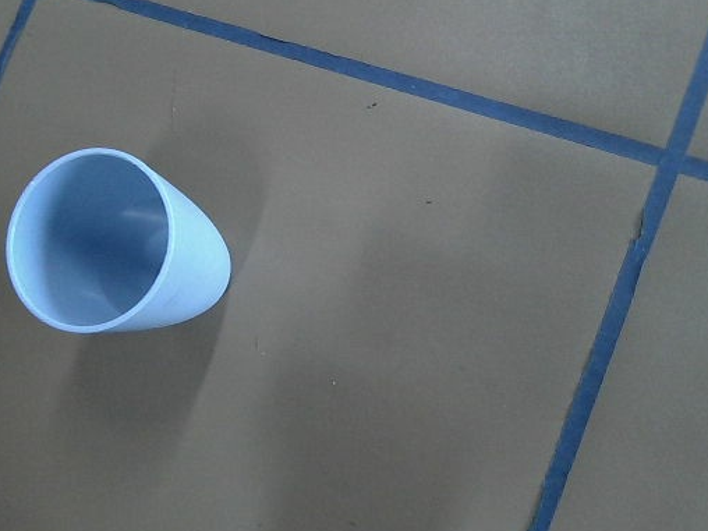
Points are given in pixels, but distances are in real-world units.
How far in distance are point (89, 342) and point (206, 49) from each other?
0.188m

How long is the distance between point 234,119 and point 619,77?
21.2 cm

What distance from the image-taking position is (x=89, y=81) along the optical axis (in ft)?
1.297

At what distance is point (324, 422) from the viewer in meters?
0.345

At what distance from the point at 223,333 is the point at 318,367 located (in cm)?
5.8

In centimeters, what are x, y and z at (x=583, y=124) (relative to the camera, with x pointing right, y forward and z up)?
(12.0, 34.5, 7.4)

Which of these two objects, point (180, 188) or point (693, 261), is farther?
point (180, 188)

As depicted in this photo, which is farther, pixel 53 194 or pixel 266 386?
pixel 266 386

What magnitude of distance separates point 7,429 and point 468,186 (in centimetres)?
30.2

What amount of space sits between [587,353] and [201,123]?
0.819ft

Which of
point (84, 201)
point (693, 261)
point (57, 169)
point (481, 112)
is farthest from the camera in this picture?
point (481, 112)

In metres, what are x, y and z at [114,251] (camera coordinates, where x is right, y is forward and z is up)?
(-0.129, 0.343, 0.008)

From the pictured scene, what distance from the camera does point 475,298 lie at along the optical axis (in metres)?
0.341

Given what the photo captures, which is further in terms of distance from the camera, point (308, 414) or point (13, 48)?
point (13, 48)

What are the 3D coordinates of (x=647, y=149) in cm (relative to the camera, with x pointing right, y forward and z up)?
(15.1, 33.8, 5.9)

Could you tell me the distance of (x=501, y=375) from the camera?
0.334 meters

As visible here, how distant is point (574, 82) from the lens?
13.70 inches

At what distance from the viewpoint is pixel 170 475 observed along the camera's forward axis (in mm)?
355

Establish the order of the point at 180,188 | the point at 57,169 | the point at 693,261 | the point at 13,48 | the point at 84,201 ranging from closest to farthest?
the point at 57,169 → the point at 84,201 → the point at 693,261 → the point at 180,188 → the point at 13,48

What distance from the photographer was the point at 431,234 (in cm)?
34.9

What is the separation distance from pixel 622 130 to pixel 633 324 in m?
0.100

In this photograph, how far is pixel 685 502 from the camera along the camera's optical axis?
1.030ft

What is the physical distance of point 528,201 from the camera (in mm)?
344
